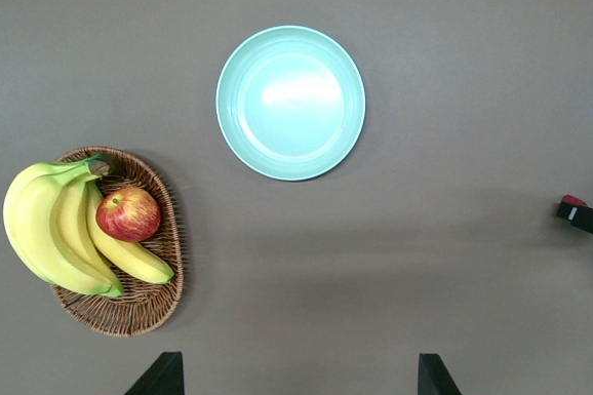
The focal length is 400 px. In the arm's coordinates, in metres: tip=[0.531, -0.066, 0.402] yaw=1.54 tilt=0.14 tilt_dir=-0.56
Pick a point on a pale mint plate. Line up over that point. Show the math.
Pale mint plate: pixel (290, 93)
Spot straight below the gripper: (339, 196)
Gap right in the picture ~ -0.065 m
Gap up in the picture ~ 0.141 m
Picture right, in the arm's axes = (cos(yaw), sin(yaw)) = (cos(1.54), sin(1.54)) = (0.031, 1.000)
Picture up, in the arm's axes = (-sin(yaw), cos(yaw)) = (-1.000, 0.031)
Move = gap right * picture right + gap up * picture up = -0.065 * (0.031, 1.000) + 0.141 * (-1.000, 0.031) = (-0.143, -0.061) m
New position = tip + move = (0.531, -0.066) + (-0.143, -0.061) = (0.388, -0.127) m
Length of the move = sqrt((-0.143)**2 + (-0.061)**2) = 0.155 m
Lined up already (within 0.02 m)? 0.155 >= 0.02, so no
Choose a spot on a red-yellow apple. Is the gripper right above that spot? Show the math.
Red-yellow apple: pixel (129, 214)
Spot straight below the gripper: (339, 196)
Gap right in the picture ~ -0.273 m
Gap up in the picture ~ -0.011 m
Picture right, in the arm's axes = (cos(yaw), sin(yaw)) = (cos(1.54), sin(1.54)) = (0.031, 1.000)
Picture up, in the arm's axes = (-sin(yaw), cos(yaw)) = (-1.000, 0.031)
Move = gap right * picture right + gap up * picture up = -0.273 * (0.031, 1.000) + (-0.011) * (-1.000, 0.031) = (0.003, -0.273) m
New position = tip + move = (0.531, -0.066) + (0.003, -0.273) = (0.534, -0.339) m
Length of the move = sqrt(0.003**2 + (-0.273)**2) = 0.273 m
Lined up (within 0.02 m)? 0.273 >= 0.02, so no
